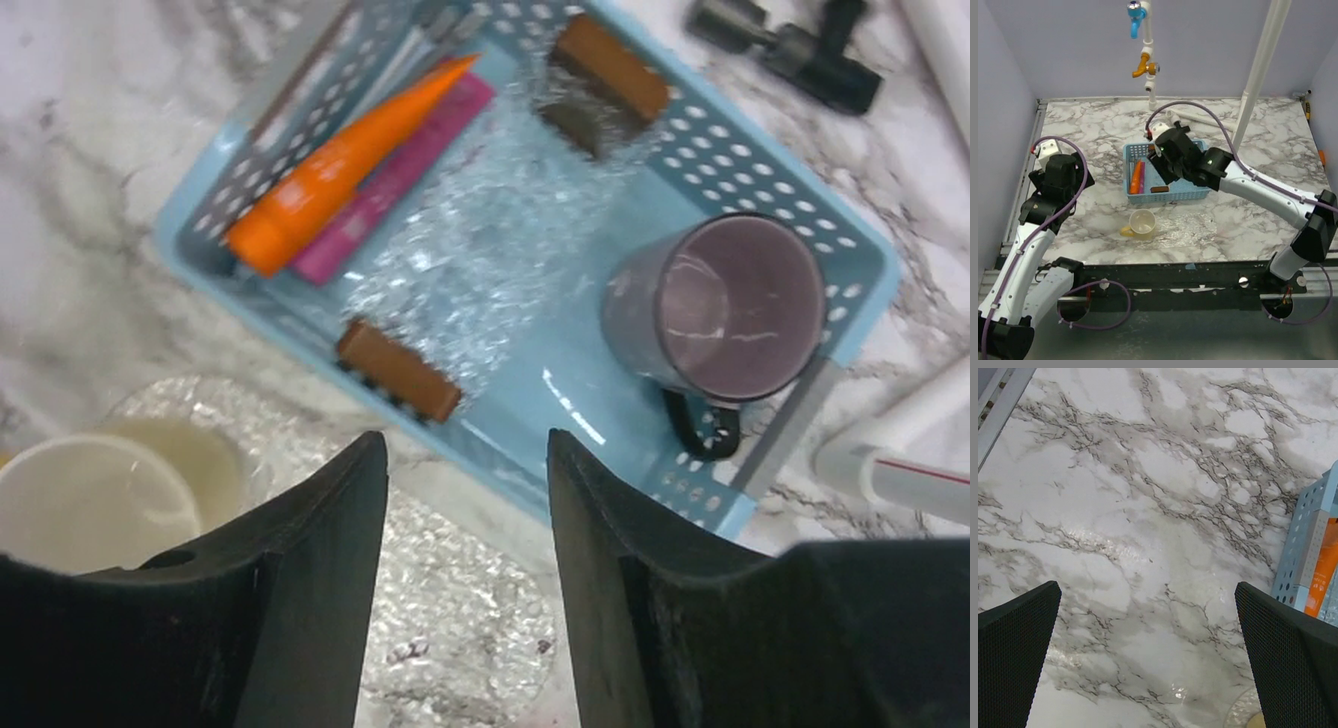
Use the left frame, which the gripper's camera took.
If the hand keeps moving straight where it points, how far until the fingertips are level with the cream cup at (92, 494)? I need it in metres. 0.054 metres
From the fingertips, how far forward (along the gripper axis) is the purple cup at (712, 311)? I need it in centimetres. 17.5 centimetres
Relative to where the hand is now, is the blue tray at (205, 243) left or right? left
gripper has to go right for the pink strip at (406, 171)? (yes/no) no
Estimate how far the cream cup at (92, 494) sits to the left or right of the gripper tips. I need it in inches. left: 7.2 inches
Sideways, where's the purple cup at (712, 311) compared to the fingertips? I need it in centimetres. right: 14.1 centimetres
